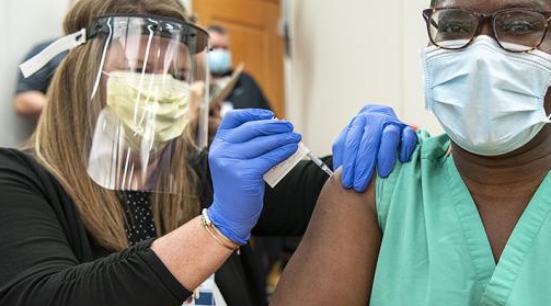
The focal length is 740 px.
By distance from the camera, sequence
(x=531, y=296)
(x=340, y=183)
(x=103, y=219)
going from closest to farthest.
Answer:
1. (x=531, y=296)
2. (x=340, y=183)
3. (x=103, y=219)

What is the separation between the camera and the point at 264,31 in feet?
18.8

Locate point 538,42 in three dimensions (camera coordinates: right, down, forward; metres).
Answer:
(0.37, -0.16, 1.02)

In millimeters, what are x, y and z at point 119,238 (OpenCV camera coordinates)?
(-284, 158, 1394)

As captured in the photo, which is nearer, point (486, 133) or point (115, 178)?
point (486, 133)

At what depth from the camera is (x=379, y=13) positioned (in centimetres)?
536

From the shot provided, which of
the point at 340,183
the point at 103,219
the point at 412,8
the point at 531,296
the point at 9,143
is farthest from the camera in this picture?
the point at 412,8

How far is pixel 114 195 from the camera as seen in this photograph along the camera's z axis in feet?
4.67

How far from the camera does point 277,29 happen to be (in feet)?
19.2

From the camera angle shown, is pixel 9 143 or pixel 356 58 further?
pixel 356 58

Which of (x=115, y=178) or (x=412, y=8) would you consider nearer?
(x=115, y=178)

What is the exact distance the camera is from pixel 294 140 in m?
1.24

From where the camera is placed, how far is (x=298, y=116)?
5.98 m

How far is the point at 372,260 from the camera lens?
3.53ft

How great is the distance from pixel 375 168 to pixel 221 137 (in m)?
0.26

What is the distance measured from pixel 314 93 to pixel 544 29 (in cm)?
482

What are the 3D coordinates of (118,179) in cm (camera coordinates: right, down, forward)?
(-27, 5, 130)

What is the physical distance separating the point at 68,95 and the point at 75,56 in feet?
0.25

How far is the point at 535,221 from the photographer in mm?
991

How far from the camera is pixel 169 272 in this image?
112 centimetres

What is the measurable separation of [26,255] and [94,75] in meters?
0.35

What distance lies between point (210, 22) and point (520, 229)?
4.34m

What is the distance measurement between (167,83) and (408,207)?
1.70ft
